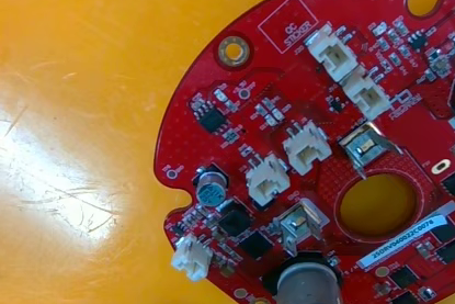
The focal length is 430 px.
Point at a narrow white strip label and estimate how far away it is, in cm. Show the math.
Pixel: (424, 226)
Edge pixels: (358, 265), (443, 216)
Size in pixels = sqrt((443 - 358)**2 + (265 - 216)**2) = 98 px
True size ~ 2.4 cm
Distance = focal length * true size / size in pixels = 430 * 2.4 / 98 = 10.5 cm
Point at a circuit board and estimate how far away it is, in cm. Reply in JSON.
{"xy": [274, 128], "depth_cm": 9.2}
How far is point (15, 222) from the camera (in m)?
0.12
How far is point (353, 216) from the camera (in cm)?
11.0
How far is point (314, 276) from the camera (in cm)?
10.4
